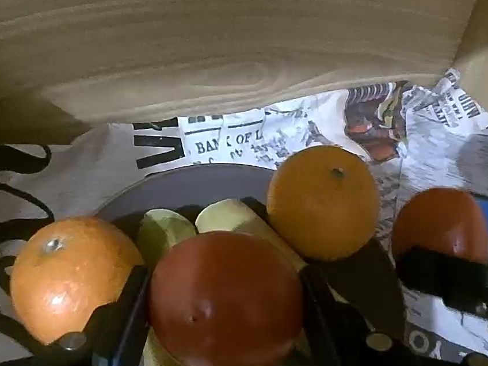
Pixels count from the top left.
- Which is it in the photo: is the red tomato at (445,221) to the left or to the right of the small orange at (324,200)?
- right
- The small orange at (324,200) is where the red tomato at (445,221) needs to go. Does it have to move closer to the camera or farther from the camera?
- farther
- Does the small orange at (324,200) have a width above 8 centimetres?
- no
